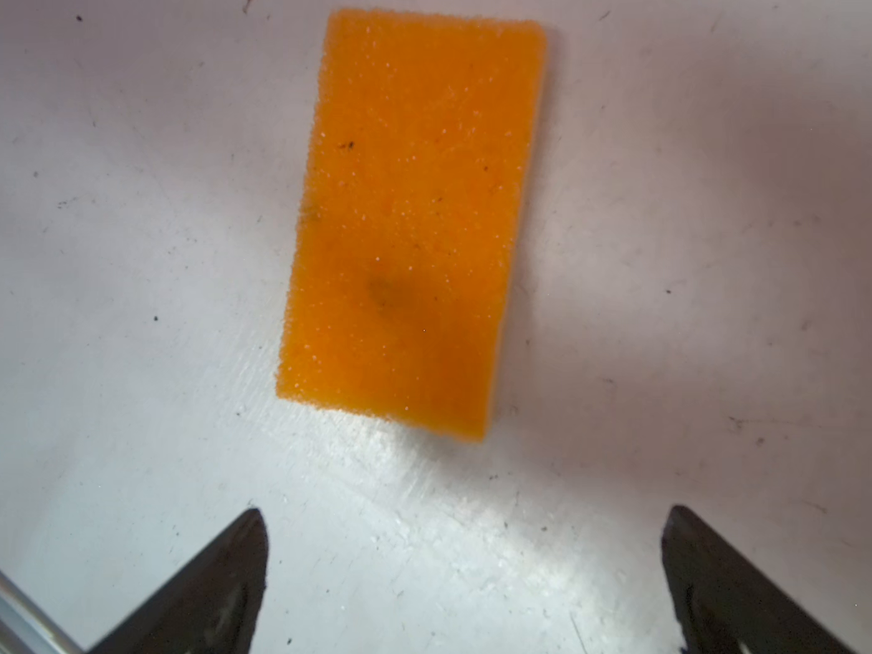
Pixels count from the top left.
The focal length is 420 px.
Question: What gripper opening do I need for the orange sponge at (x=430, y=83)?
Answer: Looks like 6.7 cm.

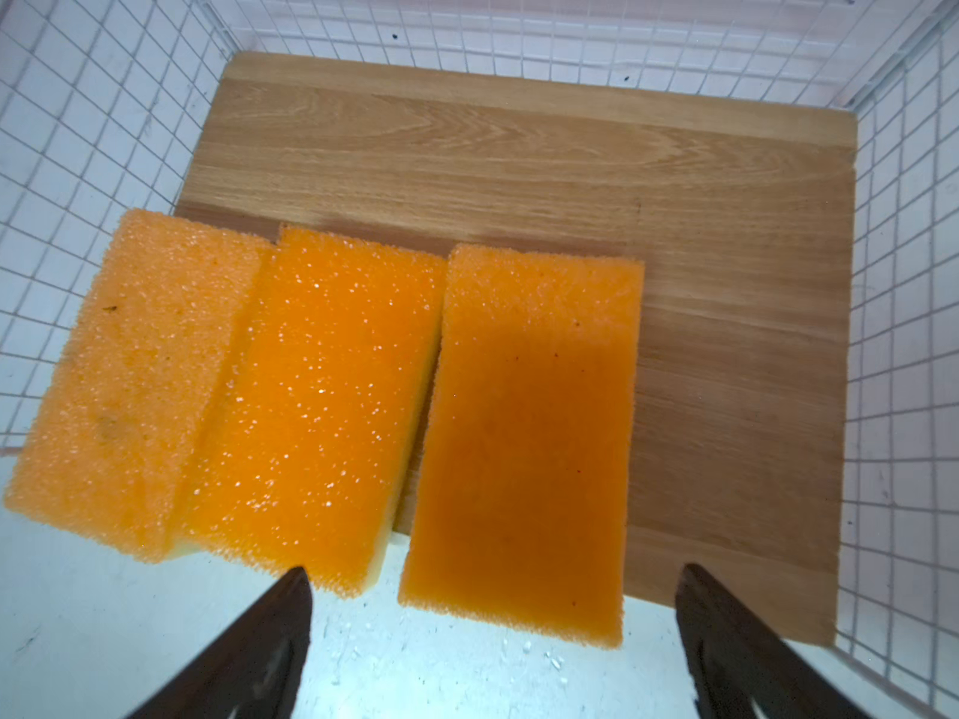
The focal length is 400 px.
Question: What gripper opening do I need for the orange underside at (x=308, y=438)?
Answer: Looks like 7.1 cm.

